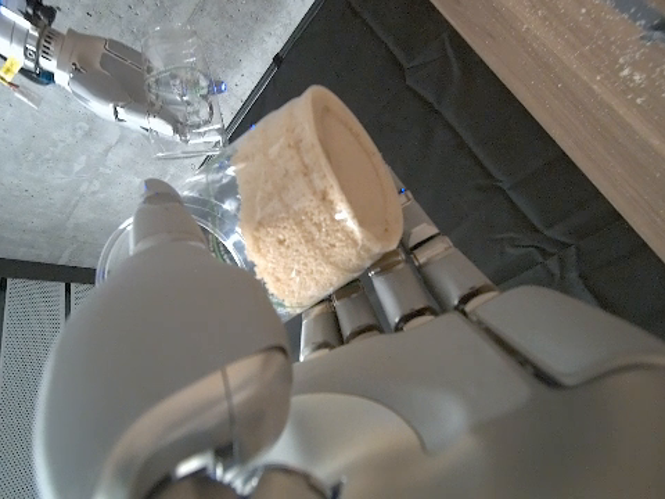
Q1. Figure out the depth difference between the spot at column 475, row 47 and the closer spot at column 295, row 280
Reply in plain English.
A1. It's 41.6 cm farther away.

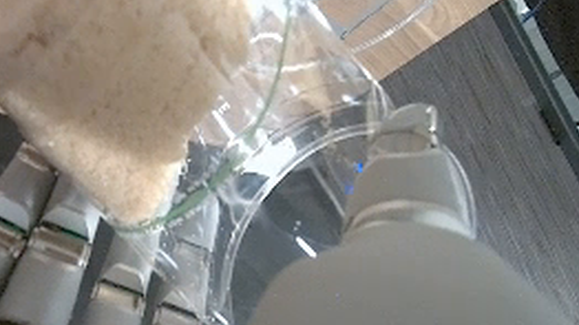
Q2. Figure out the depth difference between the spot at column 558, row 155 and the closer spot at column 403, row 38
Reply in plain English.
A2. It's 88.5 cm farther away.

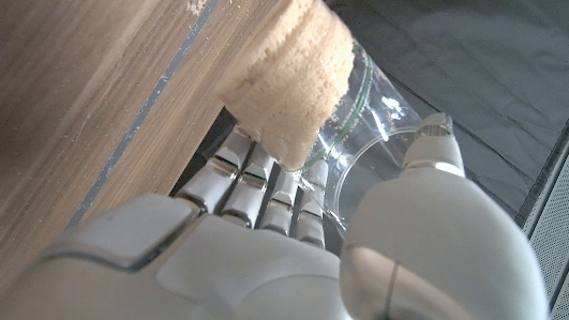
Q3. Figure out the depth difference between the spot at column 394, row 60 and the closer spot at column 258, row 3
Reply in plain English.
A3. It's 16.9 cm farther away.

